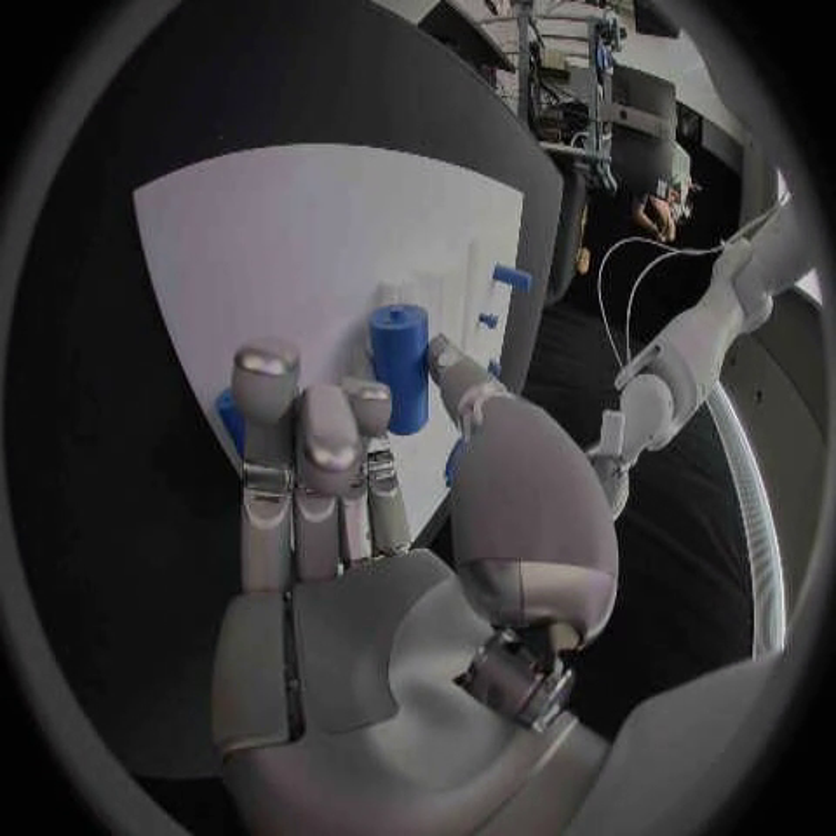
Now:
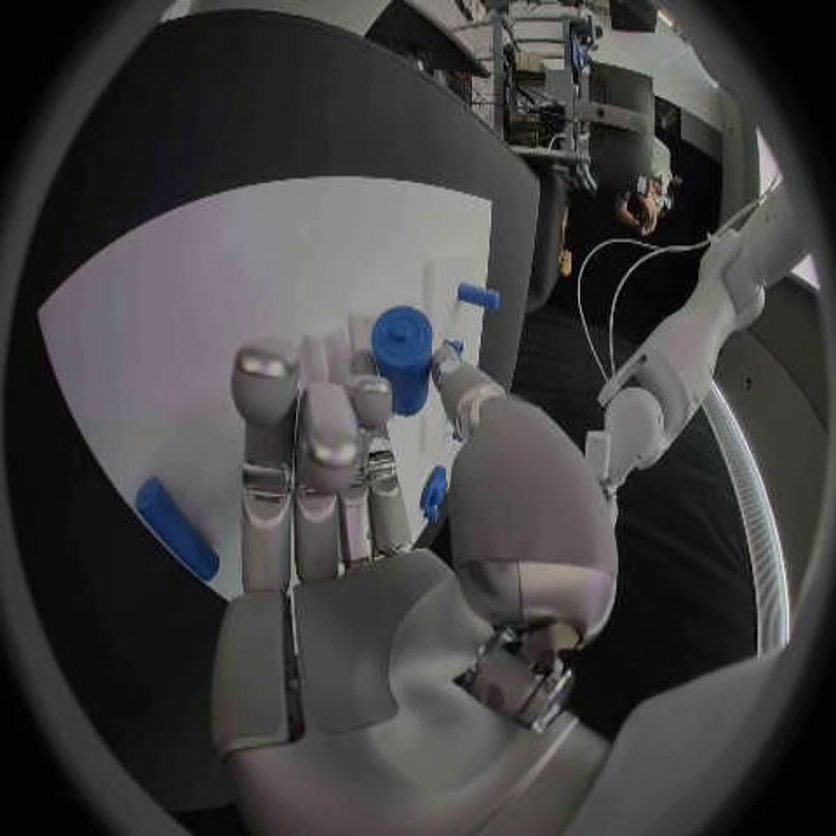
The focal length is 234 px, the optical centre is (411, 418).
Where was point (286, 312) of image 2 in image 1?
[367, 259]
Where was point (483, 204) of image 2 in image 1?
[512, 192]
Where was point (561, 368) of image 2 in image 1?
[574, 364]
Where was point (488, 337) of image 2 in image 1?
[513, 320]
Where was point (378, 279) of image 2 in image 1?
[436, 247]
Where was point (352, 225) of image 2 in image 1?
[420, 197]
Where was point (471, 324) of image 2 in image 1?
[502, 304]
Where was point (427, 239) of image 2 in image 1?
[473, 220]
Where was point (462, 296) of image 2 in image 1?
[497, 276]
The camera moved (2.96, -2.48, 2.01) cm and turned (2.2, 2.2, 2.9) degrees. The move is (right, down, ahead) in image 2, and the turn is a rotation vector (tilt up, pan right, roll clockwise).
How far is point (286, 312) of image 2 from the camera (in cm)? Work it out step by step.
Match in image 1: (367, 259)
Lens distortion: too large to triangulate
Estimated depth: about 10.4 cm
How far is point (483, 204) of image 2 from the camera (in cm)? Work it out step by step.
Match in image 1: (512, 192)
Lens distortion: too large to triangulate
Estimated depth: about 23.3 cm
